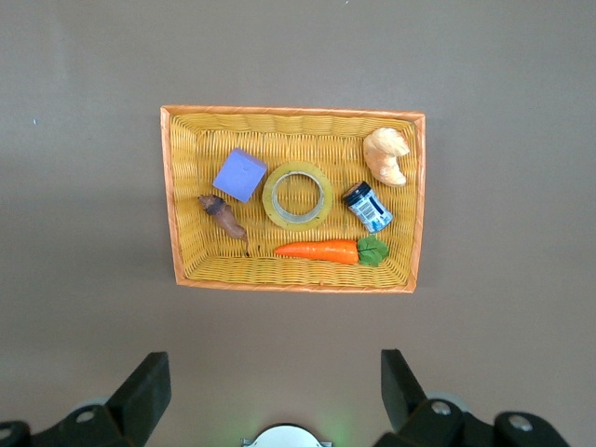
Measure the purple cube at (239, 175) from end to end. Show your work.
Real span ≈ 6.7 cm
Endpoints: (229, 194), (251, 156)
Span in pixels = √((251 − 229)² + (194 − 156)²) = 44 px
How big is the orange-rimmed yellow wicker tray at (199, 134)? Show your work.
Real span ≈ 39.8 cm
Endpoints: (166, 196), (423, 203)
Span in pixels = √((423 − 166)² + (203 − 196)²) = 257 px
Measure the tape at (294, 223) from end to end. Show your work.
Real span ≈ 12.0 cm
Endpoints: (273, 172), (323, 222)
Span in pixels = √((323 − 273)² + (222 − 172)²) = 71 px
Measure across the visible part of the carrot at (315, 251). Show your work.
Real span ≈ 14.2 cm
Endpoints: (275, 251), (358, 251)
Span in pixels = 358 − 275 = 83 px
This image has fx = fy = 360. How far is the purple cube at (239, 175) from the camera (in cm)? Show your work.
Depth = focal length × real span ÷ span in pixels = 360 × 6.7 ÷ 44 = 54.8 cm
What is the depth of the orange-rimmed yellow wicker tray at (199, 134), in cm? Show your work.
Depth = focal length × real span ÷ span in pixels = 360 × 39.8 ÷ 257 = 55.8 cm
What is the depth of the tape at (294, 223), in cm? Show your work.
Depth = focal length × real span ÷ span in pixels = 360 × 12.0 ÷ 71 = 60.8 cm
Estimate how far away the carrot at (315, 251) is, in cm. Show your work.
Depth = focal length × real span ÷ span in pixels = 360 × 14.2 ÷ 83 = 61.6 cm
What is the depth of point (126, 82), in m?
0.582
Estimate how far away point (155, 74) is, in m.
0.579
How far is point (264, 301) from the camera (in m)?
0.658
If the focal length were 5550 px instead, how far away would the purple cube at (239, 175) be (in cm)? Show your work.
Depth = focal length × real span ÷ span in pixels = 5550 × 6.7 ÷ 44 = 845.1 cm
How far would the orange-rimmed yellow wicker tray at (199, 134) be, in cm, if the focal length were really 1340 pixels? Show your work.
Depth = focal length × real span ÷ span in pixels = 1340 × 39.8 ÷ 257 = 207.5 cm
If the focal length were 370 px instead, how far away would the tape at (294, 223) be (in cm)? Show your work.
Depth = focal length × real span ÷ span in pixels = 370 × 12.0 ÷ 71 = 62.5 cm
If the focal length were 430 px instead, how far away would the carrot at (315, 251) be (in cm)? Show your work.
Depth = focal length × real span ÷ span in pixels = 430 × 14.2 ÷ 83 = 73.6 cm
